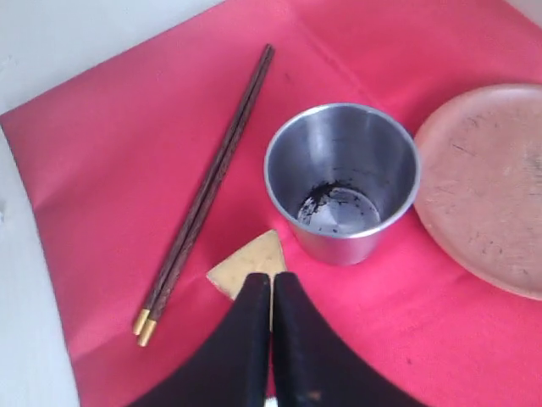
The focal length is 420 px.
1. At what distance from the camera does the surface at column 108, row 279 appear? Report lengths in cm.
approximately 28 cm
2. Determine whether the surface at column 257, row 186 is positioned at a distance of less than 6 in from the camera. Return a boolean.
false
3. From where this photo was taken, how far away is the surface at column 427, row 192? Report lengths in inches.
approximately 11 in
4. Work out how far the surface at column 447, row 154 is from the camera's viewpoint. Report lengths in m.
approximately 0.28 m
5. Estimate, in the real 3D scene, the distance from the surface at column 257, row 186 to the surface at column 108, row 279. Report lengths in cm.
approximately 12 cm
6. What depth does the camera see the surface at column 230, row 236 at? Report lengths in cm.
approximately 29 cm
